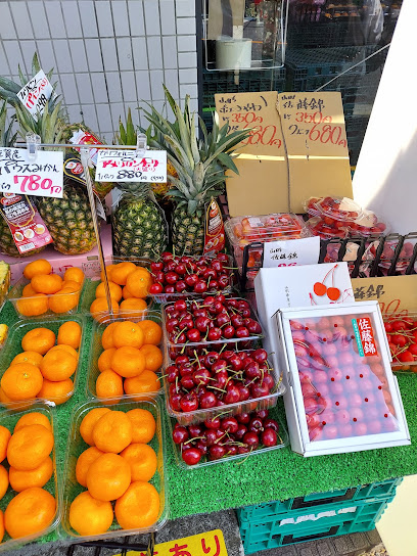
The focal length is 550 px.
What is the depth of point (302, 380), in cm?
96.4
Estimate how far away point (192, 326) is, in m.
1.033
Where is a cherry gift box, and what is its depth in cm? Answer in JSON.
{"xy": [338, 379], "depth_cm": 96.8}
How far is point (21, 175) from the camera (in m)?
0.989
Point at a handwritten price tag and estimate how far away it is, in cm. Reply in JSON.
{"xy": [256, 153], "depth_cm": 137.8}
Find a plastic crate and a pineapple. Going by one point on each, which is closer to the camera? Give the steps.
Plastic crate: at (317, 501), depth ≈ 104.8 cm
Pineapple: at (193, 171), depth ≈ 119.4 cm
Comparison: 104.8 < 119.4
Answer: plastic crate
